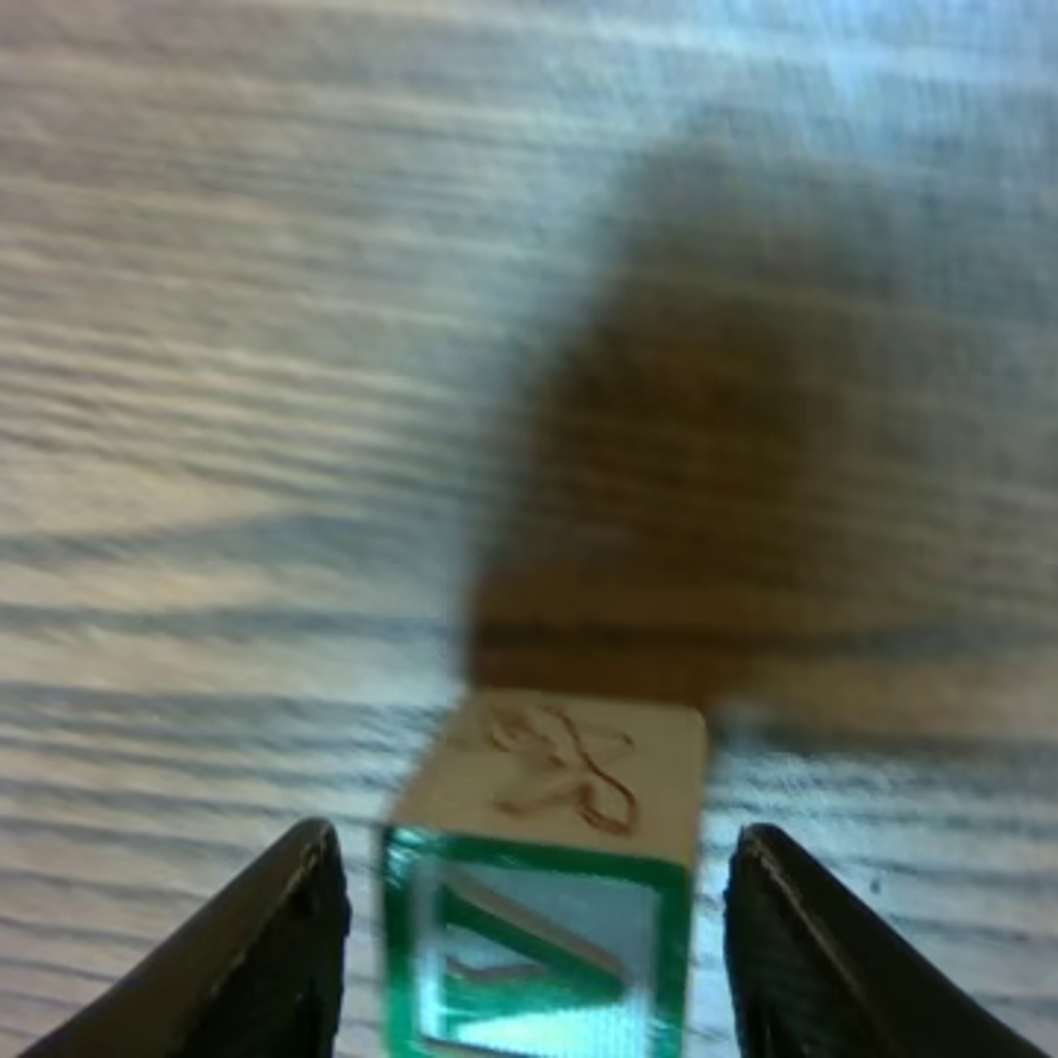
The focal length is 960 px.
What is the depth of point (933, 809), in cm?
10.9
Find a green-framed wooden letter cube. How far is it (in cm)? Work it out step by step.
Position in the image: (545, 821)
Edge pixels: (382, 871), (691, 877)
Apparent size = sqrt((691 - 382)**2 + (877 - 871)**2) = 309 px
True size ~ 2.9 cm
Depth = focal length * true size / apparent size = 960 * 2.9 / 309 = 9.0 cm
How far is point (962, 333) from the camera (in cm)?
9.6
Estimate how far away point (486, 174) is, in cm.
10.1
